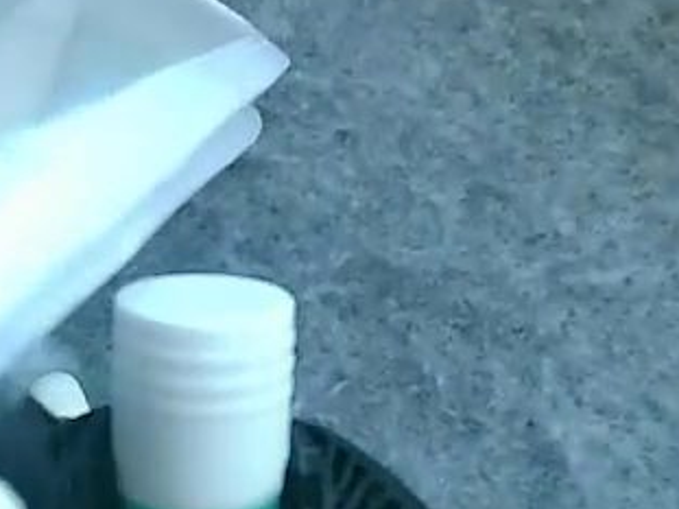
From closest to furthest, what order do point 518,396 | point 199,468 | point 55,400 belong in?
point 199,468
point 55,400
point 518,396

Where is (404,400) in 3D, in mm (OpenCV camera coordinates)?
(13, 30, 205)

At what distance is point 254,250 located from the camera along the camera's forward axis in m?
0.21

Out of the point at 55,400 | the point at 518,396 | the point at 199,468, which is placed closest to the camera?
the point at 199,468

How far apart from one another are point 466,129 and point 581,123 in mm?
27

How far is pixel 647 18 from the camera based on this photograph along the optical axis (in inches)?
9.47

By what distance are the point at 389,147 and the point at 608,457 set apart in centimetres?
8.0

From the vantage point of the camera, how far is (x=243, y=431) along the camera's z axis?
11.3cm

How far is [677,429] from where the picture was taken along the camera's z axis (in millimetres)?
209

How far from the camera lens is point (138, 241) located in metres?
0.21

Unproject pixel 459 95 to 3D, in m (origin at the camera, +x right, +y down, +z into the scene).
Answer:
(0.027, -0.037, 0.229)

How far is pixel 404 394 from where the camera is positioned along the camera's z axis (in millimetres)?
205

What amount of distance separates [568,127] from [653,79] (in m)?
0.02

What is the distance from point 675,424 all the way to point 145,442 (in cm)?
13.4

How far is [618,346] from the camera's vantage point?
0.700ft

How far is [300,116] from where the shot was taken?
223 millimetres

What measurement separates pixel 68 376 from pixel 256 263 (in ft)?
0.15

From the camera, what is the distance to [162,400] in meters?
0.11

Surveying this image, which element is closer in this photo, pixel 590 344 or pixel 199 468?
pixel 199 468

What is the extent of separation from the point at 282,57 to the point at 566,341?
3.52 inches

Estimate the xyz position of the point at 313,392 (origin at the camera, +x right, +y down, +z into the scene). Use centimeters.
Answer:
(-0.5, 2.8, 20.3)

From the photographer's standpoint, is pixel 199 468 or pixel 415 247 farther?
pixel 415 247
